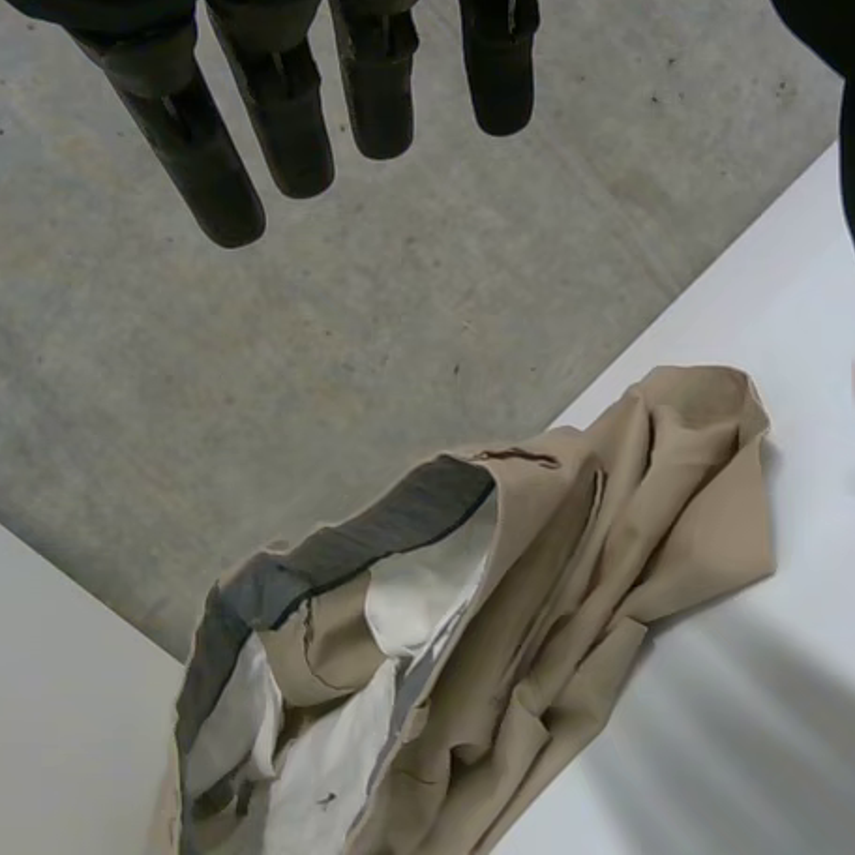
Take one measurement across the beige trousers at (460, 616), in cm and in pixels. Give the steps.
True size ≈ 14.9 cm
Edges: (391, 488), (550, 783)
Size in the image = √((550 − 391)² + (783 − 488)²) = 335 px
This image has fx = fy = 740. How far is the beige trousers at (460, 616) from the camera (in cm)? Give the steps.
Distance = focal length × true size ÷ size in the image = 740 × 14.9 ÷ 335 = 32.9 cm
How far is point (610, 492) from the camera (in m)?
0.367
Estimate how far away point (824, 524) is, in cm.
32.1
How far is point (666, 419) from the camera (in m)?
0.408
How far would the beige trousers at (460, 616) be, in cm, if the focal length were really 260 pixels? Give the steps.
Distance = focal length × true size ÷ size in the image = 260 × 14.9 ÷ 335 = 11.6 cm
